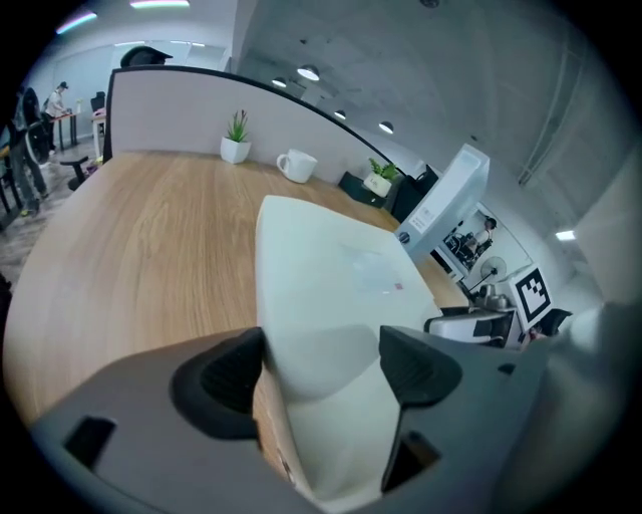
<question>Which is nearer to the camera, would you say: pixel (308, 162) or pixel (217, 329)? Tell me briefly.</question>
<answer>Going with pixel (217, 329).</answer>
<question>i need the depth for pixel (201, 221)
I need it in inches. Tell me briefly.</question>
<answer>7.5 inches, roughly.</answer>
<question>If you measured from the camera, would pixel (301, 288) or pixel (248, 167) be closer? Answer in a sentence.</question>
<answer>The nearer one is pixel (301, 288).</answer>
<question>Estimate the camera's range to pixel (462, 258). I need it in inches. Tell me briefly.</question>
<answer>48.0 inches from the camera.</answer>
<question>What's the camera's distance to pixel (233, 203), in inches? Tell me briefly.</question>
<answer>About 10.0 inches.</answer>
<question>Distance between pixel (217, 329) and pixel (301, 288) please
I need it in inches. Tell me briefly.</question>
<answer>3.9 inches</answer>
